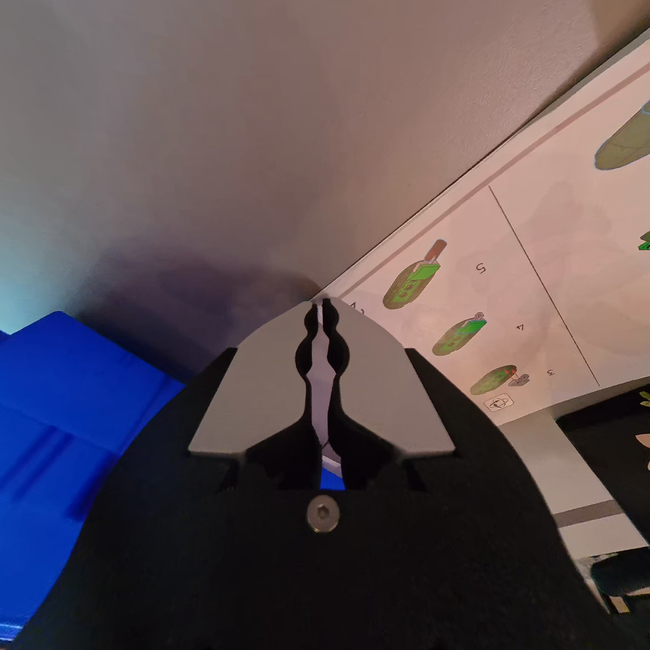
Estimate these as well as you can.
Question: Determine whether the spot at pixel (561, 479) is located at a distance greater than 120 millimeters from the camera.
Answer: yes

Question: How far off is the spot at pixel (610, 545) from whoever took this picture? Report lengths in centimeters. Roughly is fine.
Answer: I'd estimate 37 centimeters.

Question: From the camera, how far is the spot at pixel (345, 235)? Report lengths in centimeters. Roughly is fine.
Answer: Roughly 13 centimeters.

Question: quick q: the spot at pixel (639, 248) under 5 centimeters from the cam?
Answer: no

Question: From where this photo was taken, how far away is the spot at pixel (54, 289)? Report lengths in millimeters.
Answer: 144 millimeters or so.

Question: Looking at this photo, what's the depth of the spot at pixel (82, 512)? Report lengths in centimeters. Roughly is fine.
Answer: Somewhere near 10 centimeters.

